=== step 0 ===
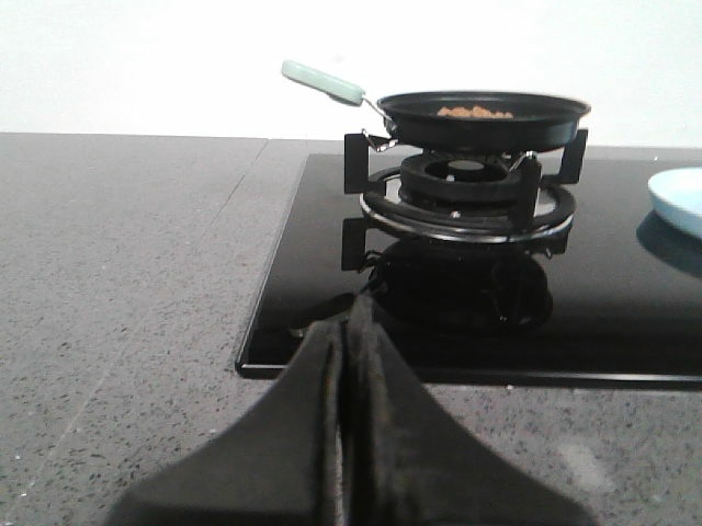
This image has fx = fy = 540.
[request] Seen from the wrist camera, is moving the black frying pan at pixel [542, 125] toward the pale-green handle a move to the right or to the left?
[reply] left
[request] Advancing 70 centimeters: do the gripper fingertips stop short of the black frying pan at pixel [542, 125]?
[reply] nope
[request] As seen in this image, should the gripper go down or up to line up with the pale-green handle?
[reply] up
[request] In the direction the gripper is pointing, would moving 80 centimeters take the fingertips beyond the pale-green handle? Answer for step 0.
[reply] yep
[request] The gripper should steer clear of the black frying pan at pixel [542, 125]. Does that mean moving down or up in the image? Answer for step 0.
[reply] down
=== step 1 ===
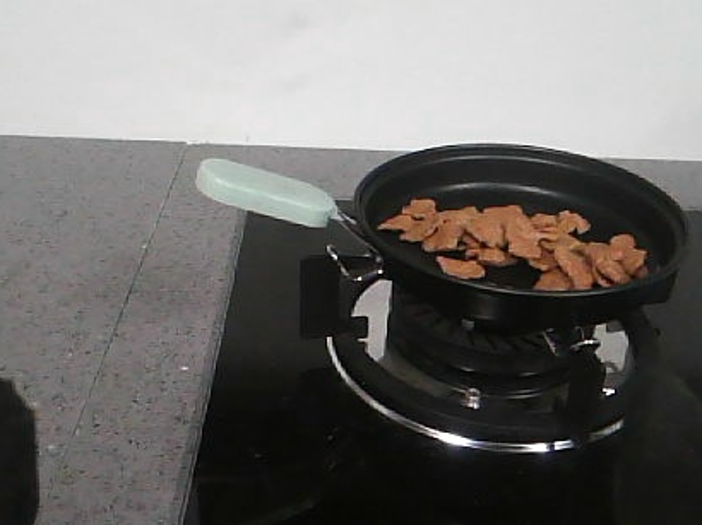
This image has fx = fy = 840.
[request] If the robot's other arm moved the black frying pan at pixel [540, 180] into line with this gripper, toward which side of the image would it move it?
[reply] left
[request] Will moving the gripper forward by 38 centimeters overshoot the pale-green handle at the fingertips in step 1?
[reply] yep
